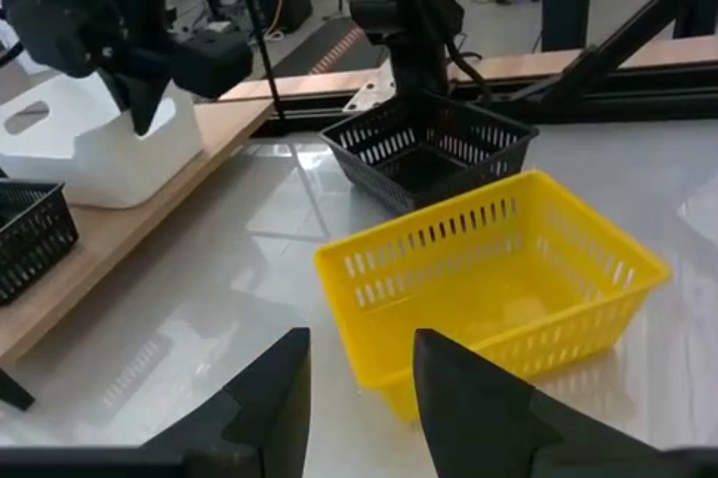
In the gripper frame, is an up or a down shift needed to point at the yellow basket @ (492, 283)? Move down.
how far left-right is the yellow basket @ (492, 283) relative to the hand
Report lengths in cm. Just about 10.8cm to the right.
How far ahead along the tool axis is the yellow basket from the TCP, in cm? The yellow basket is 20.9cm ahead.
